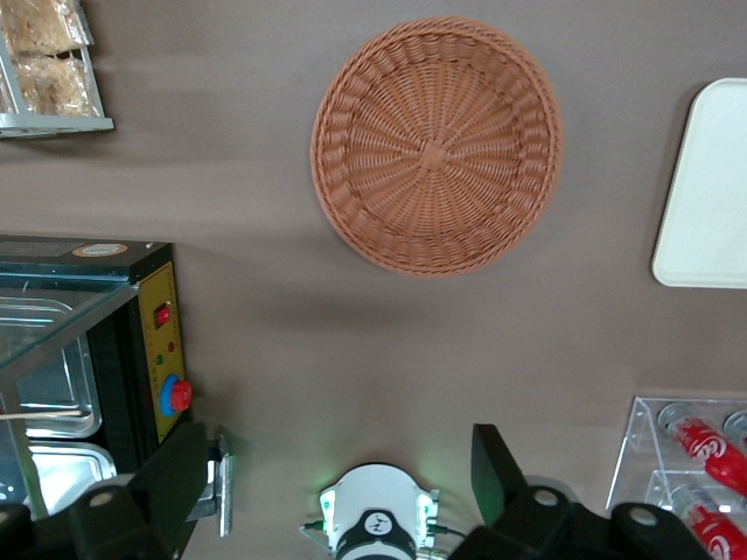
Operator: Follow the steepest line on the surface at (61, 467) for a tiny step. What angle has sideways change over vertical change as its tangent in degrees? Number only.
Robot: 89
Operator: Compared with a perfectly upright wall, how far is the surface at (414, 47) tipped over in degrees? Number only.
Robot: 32
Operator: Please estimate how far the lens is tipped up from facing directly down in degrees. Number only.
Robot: 19
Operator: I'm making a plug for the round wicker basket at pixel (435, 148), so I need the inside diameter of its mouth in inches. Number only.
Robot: 10.8
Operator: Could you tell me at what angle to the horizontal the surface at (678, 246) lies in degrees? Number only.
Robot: 1
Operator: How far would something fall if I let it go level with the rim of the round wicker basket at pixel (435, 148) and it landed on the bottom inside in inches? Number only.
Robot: 1.8
